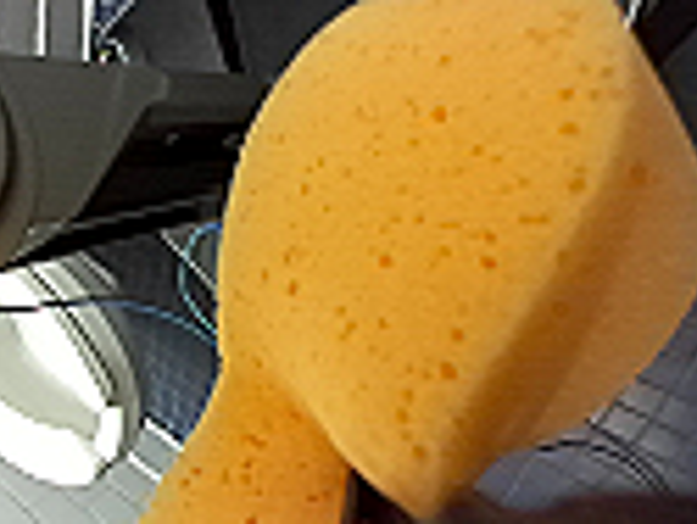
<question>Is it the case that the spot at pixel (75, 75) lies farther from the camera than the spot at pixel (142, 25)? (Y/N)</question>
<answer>N.</answer>
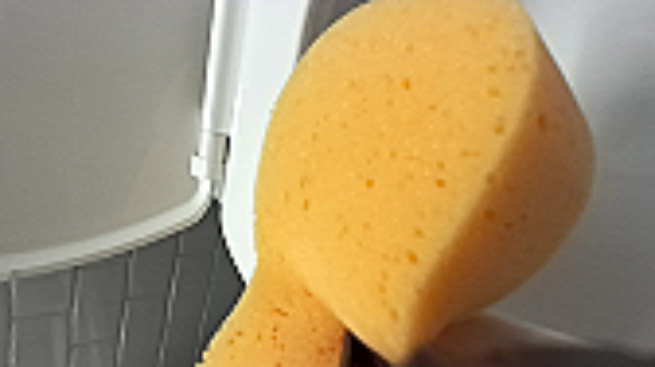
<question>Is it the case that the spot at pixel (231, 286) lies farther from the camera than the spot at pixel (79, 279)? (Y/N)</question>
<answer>Y.</answer>
